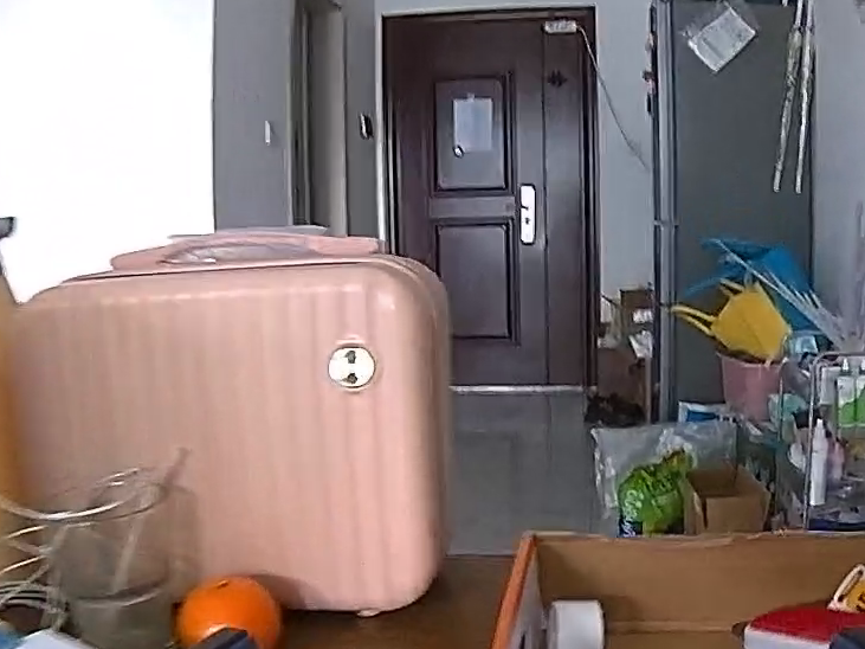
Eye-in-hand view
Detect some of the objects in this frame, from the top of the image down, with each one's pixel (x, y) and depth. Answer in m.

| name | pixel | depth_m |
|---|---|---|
| dark brown door | [492, 124] | 4.703 |
| pink suitcase | [301, 380] | 0.536 |

